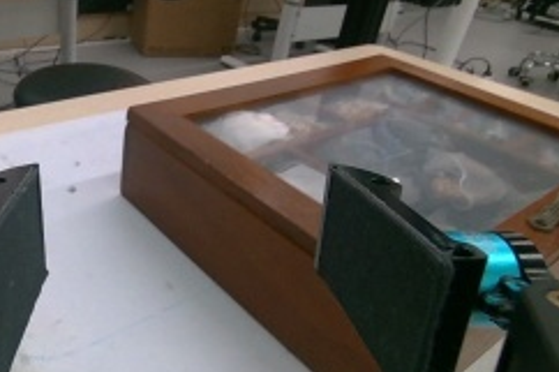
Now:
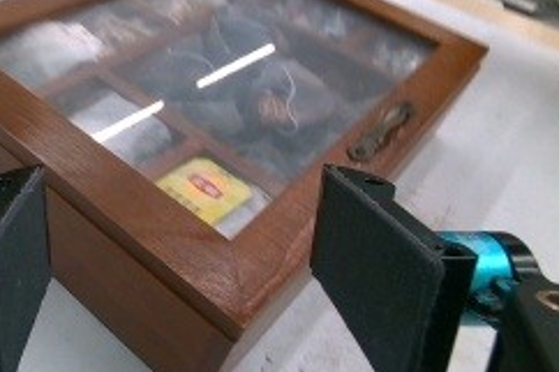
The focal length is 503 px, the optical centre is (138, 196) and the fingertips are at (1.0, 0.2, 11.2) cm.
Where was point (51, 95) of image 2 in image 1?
[257, 159]
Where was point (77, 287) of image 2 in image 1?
[265, 314]
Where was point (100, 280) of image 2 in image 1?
[297, 304]
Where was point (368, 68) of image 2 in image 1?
[536, 165]
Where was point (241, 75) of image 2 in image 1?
[412, 160]
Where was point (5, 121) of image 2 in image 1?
[227, 170]
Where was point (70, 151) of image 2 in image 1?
[282, 196]
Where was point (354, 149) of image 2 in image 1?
[534, 220]
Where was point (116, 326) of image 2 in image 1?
[304, 352]
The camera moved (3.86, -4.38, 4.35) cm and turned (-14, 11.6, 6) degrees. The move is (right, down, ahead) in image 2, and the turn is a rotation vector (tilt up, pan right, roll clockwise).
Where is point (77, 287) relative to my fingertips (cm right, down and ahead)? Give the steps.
Match in image 1: (265, 314)
Lens distortion: small
Corrected for the turn = (265, 314) rotated by (14, -11.6, -6) degrees = (163, 179)
Parallax in y = 179 − 287 = -108 px
Pixels from centre = 179 − 196 = -17 px
Depth = (focal length × move down − pixels from centre × move ahead) ÷ parallax = (503 × (-4.38) − (-17) × 4.35) ÷ (-108) = (-2203.14 − (-73.95)) ÷ (-108) = -2129.19 ÷ (-108) = 19.7 cm
Right of the camera = (x − centre x) × depth ÷ focal length = (77 − 138) × 19.7 ÷ 503 = -2.4 cm
Down from the camera = (y − centre y) × depth ÷ focal length = (287 − 196) × 19.7 ÷ 503 = 3.6 cm
From the fingertips = (right, down, depth) − fingertips = (-2.4, 3.6, 19.7) − (1.0, 0.2, 11.2) = (-3.4, 3.4, 8.5) cm
Between the fingers? no
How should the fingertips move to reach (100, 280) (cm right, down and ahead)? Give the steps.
Match in image 1: (297, 304)
Lens distortion: small
Corrected for the turn = (297, 304) rotated by (14, -11.6, -6) degrees = (192, 166)
Parallax in y = 166 − 280 = -114 px
Pixels from centre = 166 − 196 = -30 px
Depth = (focal length × move down − pixels from centre × move ahead) ÷ parallax = (503 × (-4.38) − (-30) × 4.35) ÷ (-114) = (-2203.14 − (-130.5)) ÷ (-114) = -2072.64 ÷ (-114) = 18.2 cm
Right of the camera = (x − centre x) × depth ÷ focal length = (100 − 138) × 18.2 ÷ 503 = -1.4 cm
Down from the camera = (y − centre y) × depth ÷ focal length = (280 − 196) × 18.2 ÷ 503 = 3.0 cm
From the fingertips = (right, down, depth) − fingertips = (-1.4, 3.0, 18.2) − (1.0, 0.2, 11.2) = (-2.4, 2.8, 7.0) cm
Between the fingers? no
